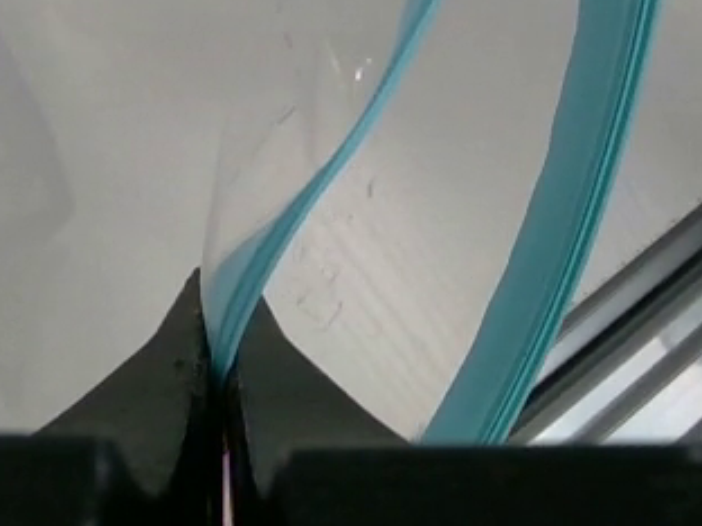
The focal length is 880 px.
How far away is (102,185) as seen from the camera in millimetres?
307

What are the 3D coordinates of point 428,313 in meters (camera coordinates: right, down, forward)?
(0.029, 0.019, 0.350)

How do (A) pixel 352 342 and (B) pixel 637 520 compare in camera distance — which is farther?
(A) pixel 352 342

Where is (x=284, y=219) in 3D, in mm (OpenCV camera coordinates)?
(-25, -17, 330)

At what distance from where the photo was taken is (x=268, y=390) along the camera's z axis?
0.313ft

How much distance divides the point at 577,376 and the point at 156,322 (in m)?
0.169

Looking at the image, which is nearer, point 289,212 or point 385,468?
point 385,468

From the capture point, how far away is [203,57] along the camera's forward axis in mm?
321

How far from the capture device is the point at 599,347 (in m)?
0.373

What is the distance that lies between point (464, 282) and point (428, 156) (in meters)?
0.051

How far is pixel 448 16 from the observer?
14.08 inches

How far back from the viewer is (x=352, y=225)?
0.341 m

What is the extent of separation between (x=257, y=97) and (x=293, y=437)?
10.15 inches

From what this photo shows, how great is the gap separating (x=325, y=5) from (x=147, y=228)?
11.1 centimetres

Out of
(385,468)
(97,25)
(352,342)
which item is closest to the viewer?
(385,468)

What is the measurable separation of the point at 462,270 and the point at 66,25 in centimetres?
17.8

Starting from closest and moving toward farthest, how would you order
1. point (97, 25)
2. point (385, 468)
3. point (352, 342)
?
point (385, 468)
point (97, 25)
point (352, 342)

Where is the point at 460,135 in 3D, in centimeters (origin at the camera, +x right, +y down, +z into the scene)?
(4.3, -5.1, 35.7)

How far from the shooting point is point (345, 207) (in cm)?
34.0

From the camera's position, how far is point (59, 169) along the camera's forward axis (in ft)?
0.991

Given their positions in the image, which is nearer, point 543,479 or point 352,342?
point 543,479

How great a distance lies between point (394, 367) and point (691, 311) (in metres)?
0.131

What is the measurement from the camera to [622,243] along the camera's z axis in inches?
14.93
